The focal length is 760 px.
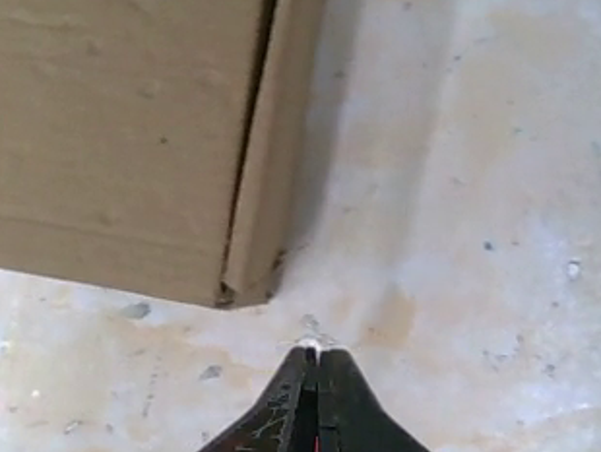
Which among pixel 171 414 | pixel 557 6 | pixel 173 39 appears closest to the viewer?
pixel 173 39

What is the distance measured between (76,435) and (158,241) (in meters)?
0.099

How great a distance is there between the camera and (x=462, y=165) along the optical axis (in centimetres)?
22.9

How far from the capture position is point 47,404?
0.833 ft

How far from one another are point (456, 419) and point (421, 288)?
0.143 feet

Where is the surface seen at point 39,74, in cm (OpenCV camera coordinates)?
(-6.5, -3.7, 19.3)

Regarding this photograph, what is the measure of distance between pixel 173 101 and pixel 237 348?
3.48 inches

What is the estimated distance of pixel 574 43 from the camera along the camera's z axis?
22.3 cm

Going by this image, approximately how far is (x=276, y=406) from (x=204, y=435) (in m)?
0.144

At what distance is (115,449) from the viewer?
252 millimetres

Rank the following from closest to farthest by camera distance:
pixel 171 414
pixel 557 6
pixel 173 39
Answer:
pixel 173 39 → pixel 557 6 → pixel 171 414

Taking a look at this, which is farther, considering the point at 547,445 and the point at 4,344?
the point at 4,344

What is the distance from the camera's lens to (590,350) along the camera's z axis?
0.746 ft

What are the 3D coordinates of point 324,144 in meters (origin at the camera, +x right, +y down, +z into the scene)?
(0.008, -0.025, 0.235)

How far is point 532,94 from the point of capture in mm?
225

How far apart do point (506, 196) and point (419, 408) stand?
0.234ft

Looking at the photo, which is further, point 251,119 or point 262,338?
point 262,338

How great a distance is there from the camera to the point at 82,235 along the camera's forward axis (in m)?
0.194

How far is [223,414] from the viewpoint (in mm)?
246

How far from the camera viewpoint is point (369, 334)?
23.7 cm

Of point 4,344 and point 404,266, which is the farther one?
point 4,344

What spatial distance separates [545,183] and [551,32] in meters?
0.044

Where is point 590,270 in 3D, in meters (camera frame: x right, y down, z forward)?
(0.088, 0.014, 0.226)
